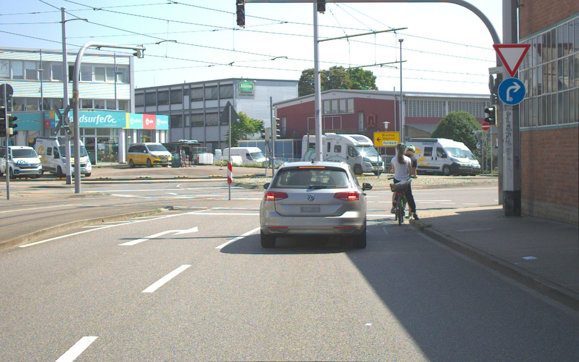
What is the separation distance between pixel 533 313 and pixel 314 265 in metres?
4.93

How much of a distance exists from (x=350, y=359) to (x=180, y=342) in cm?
160

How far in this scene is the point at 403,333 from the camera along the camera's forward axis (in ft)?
30.1

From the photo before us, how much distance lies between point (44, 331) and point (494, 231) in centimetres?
1191

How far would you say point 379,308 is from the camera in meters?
10.7

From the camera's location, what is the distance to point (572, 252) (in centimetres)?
1487

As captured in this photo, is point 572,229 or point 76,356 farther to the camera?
point 572,229

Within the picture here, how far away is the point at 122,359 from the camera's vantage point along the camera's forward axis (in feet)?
26.1

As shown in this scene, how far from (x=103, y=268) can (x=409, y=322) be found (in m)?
6.04

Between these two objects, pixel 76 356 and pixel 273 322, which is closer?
pixel 76 356

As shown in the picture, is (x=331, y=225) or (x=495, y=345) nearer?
(x=495, y=345)

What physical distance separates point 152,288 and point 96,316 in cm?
228

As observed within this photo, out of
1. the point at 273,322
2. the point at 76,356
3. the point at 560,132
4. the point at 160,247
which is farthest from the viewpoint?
the point at 560,132

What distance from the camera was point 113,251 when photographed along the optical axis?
56.0ft

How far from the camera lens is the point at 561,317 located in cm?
998

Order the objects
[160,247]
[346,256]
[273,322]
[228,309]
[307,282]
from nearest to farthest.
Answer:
[273,322]
[228,309]
[307,282]
[346,256]
[160,247]

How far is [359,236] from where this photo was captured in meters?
16.9

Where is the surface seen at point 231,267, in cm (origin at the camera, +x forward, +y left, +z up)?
(1465, 79, -126)

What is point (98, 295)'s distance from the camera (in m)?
11.5

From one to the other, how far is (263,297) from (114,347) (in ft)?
10.8

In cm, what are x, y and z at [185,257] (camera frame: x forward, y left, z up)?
(1596, 158, -123)

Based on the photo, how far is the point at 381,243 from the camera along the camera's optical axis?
18.7m

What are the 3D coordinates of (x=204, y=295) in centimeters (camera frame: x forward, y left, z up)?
(1163, 93, -132)
